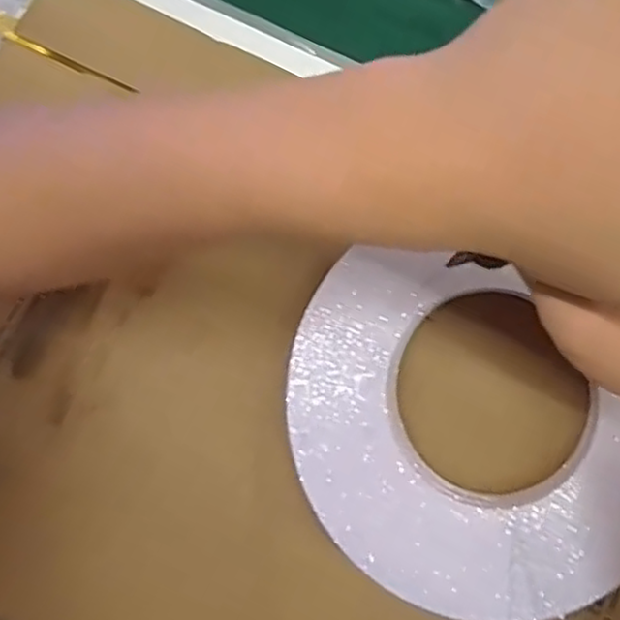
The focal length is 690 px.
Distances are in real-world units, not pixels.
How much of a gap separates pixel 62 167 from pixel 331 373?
15.8 centimetres

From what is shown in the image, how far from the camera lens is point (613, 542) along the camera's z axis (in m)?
0.321

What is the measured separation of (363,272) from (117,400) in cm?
15.4

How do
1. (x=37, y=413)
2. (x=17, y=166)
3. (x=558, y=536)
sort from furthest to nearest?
(x=37, y=413) > (x=558, y=536) > (x=17, y=166)

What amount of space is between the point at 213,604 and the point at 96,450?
0.332 ft

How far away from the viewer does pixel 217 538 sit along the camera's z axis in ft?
1.316

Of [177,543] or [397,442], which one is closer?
[397,442]

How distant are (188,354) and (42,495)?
9.8 centimetres

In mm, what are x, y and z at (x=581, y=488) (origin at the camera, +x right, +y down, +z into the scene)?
(128, 82, 325)

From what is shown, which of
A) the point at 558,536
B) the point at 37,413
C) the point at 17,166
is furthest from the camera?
the point at 37,413

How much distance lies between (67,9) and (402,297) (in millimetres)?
289

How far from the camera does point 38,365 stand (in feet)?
1.275

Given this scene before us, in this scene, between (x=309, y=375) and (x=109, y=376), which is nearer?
(x=309, y=375)

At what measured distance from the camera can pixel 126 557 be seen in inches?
15.49

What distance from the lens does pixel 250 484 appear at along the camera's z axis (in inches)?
15.99

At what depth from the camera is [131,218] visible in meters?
0.253

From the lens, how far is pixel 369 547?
0.333 meters

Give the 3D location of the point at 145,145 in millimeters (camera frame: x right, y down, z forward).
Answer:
(-55, -56, 234)

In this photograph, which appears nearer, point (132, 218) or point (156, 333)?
point (132, 218)

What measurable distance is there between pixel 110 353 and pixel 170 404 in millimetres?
43

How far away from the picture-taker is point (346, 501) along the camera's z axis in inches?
13.25

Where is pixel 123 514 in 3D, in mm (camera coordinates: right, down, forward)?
(-95, 104, 395)

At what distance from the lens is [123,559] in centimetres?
39.3
